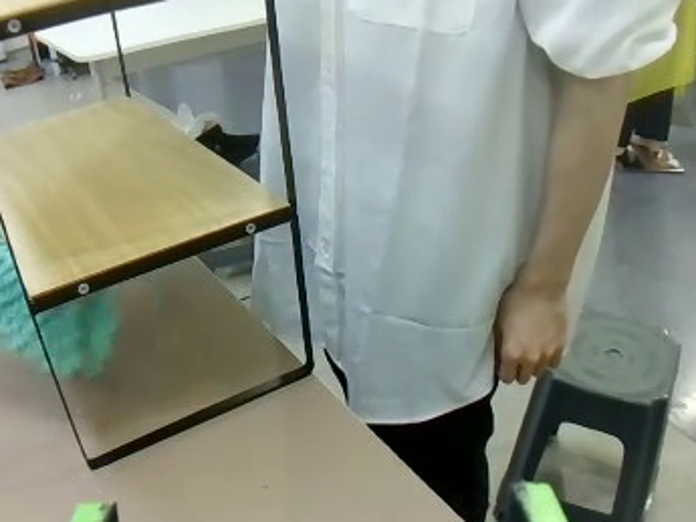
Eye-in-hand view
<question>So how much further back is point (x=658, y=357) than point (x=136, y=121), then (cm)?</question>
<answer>About 55.2 cm.</answer>
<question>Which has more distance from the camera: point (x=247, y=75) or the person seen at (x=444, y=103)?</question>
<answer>Point (x=247, y=75).</answer>
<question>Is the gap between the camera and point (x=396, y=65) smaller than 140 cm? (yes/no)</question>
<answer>Yes.</answer>
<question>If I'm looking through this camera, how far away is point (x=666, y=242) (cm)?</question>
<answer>About 236.2 cm.</answer>
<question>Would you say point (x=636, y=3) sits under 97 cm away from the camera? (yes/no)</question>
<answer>Yes.</answer>
